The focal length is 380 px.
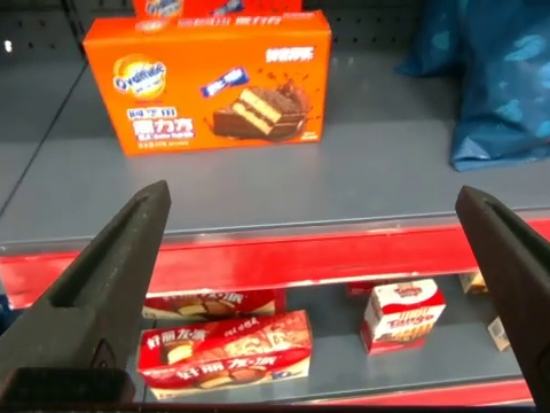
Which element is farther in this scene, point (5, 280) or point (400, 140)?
point (400, 140)

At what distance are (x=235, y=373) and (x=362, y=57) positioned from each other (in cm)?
47.6

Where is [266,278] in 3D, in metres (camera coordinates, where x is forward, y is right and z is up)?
(0.287, -0.006, -0.055)

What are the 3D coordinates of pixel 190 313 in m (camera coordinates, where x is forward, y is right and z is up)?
(0.609, -0.135, -0.173)

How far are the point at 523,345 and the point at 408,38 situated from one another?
48.2cm

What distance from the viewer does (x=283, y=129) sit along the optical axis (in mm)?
333

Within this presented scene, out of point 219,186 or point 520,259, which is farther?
point 219,186

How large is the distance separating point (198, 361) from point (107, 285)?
1.592ft

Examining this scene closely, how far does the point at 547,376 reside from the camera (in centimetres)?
7.8

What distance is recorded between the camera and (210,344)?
53.0 centimetres

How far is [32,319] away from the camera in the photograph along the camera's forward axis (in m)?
0.07

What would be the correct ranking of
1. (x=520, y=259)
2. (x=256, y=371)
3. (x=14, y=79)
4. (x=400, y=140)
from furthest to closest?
1. (x=256, y=371)
2. (x=14, y=79)
3. (x=400, y=140)
4. (x=520, y=259)

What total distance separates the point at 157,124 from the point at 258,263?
0.482 feet

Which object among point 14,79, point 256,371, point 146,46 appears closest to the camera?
point 146,46

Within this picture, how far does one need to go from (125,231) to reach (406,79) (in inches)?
16.38

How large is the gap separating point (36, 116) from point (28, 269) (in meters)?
0.19

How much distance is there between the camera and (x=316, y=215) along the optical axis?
28.6 centimetres

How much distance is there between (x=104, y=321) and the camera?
78 millimetres

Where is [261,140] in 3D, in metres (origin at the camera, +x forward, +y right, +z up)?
(0.340, -0.012, 0.060)

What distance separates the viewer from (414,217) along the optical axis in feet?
0.92

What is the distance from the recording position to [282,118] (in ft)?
1.07

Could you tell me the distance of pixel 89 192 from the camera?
1.015 feet

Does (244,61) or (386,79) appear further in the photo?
(386,79)
